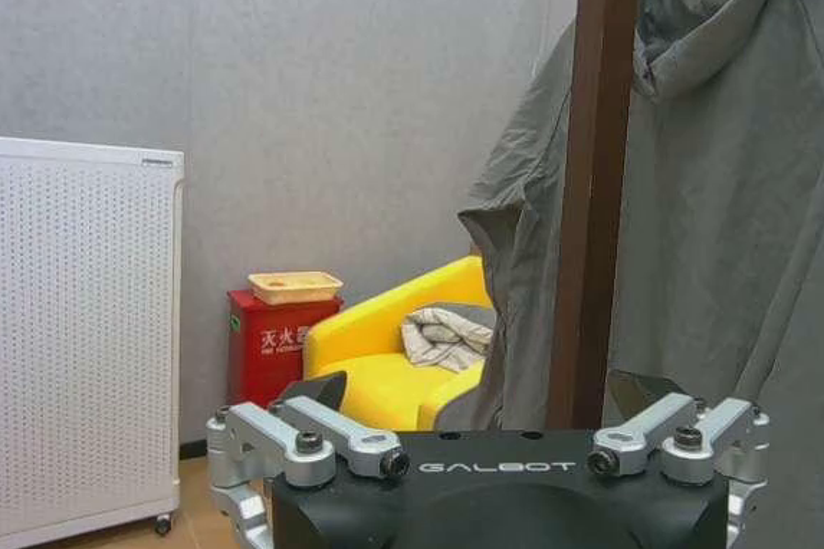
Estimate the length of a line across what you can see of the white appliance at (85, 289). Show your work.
True size ≈ 103.8 cm
Edges: (85, 145), (85, 531)
Size in pixels = 531 - 145 = 386 px
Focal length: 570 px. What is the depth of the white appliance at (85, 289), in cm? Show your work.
Depth = focal length * true size / size in pixels = 570 * 103.8 / 386 = 153.3 cm
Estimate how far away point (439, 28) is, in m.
2.28
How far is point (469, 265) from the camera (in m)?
2.19
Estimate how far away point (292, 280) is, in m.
1.92
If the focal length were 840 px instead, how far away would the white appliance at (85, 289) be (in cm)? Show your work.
Depth = focal length * true size / size in pixels = 840 * 103.8 / 386 = 225.9 cm
